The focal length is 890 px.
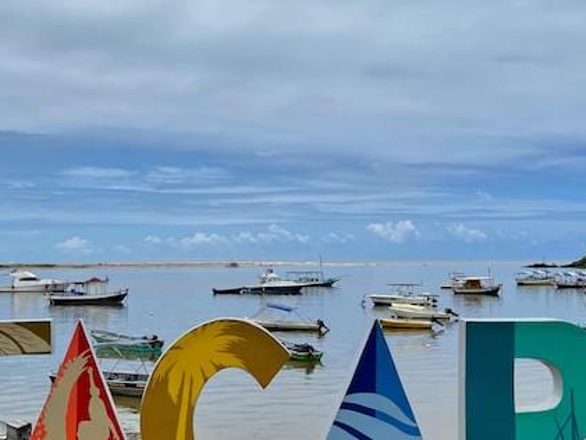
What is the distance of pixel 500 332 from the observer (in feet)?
18.4

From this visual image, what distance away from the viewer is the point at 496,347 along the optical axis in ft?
18.3

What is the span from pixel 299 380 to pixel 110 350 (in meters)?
8.35

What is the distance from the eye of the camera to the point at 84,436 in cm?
552

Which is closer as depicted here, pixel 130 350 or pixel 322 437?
pixel 322 437

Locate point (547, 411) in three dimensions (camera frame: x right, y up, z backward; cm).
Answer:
(154, -116, -567)

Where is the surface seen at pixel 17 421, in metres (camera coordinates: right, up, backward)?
(-7.28, -5.32, -23.41)

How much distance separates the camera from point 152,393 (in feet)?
18.1

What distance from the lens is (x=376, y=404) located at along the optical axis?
557 centimetres

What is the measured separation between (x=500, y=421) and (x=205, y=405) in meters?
25.8

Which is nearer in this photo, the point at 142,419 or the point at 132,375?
the point at 142,419

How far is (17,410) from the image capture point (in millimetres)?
29566

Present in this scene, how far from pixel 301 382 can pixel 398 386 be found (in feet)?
107

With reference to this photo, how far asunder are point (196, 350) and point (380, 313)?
70.7 meters

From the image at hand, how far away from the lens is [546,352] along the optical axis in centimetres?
563

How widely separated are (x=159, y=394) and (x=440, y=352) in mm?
45616

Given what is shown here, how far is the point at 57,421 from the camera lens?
5.50 meters

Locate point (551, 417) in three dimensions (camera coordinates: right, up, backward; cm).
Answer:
(156, -119, -566)

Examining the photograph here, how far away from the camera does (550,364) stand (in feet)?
18.5

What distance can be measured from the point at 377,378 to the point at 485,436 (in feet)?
2.36

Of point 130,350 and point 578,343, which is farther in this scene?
point 130,350
